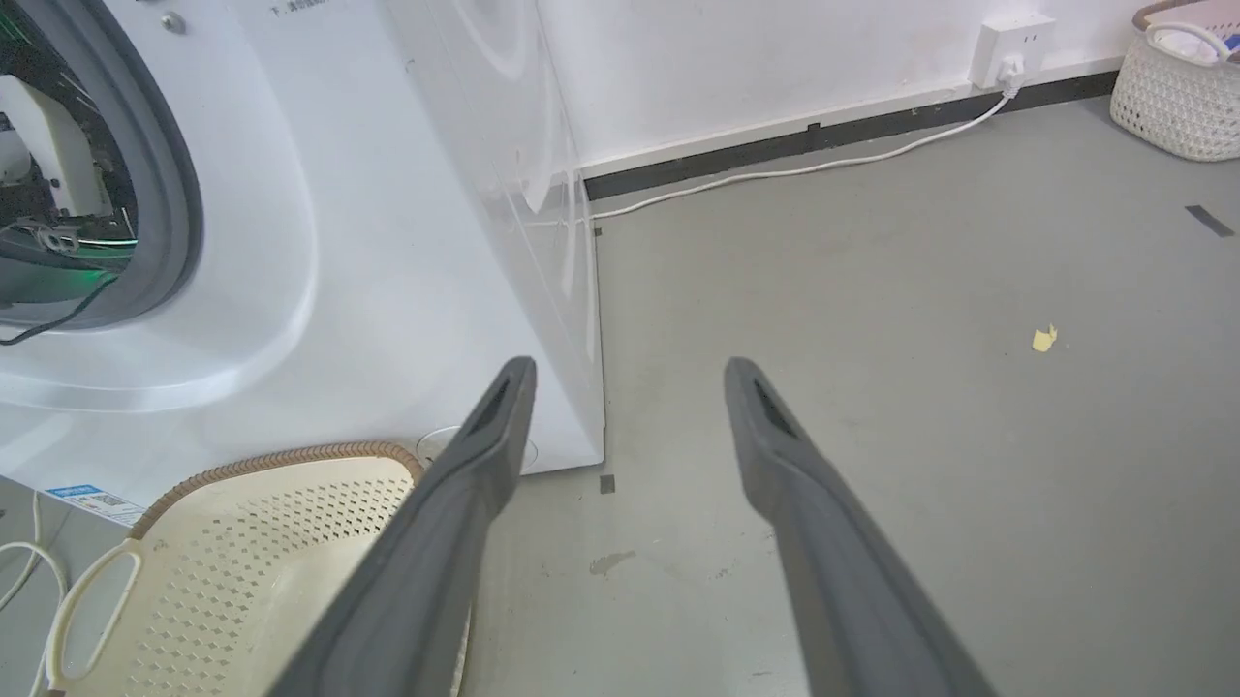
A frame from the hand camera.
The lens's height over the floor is 48 cm.
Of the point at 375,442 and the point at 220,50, the point at 220,50 is higher.
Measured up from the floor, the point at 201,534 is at 11 cm.
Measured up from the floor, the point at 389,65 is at 43 cm.
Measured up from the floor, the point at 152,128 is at 43 cm.
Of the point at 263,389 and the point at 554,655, the point at 263,389 is higher.
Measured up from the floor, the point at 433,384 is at 21 cm.
